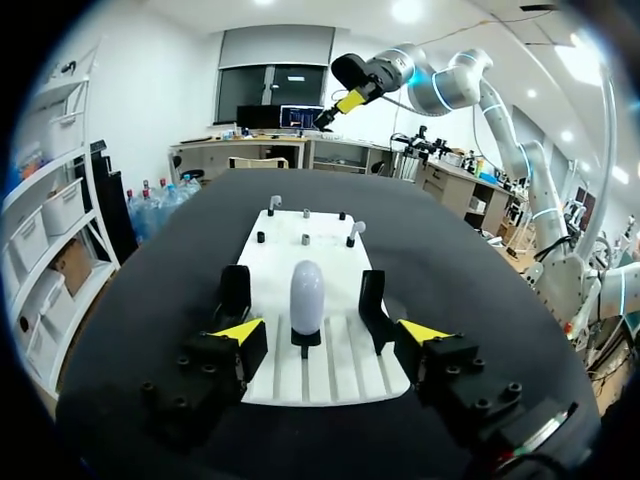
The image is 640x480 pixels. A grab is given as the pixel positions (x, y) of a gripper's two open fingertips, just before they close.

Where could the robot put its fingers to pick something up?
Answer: [[339, 241], [367, 238]]

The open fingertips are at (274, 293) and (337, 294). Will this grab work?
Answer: Yes

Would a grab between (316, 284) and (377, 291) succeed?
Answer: No

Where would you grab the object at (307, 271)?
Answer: [[276, 309], [335, 314]]

